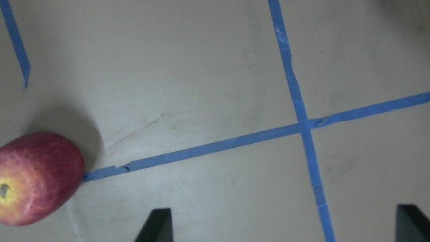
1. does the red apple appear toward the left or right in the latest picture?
left
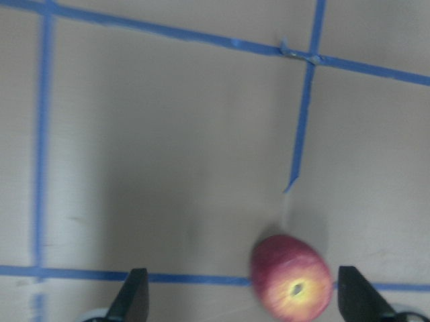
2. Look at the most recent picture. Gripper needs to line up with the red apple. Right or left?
right
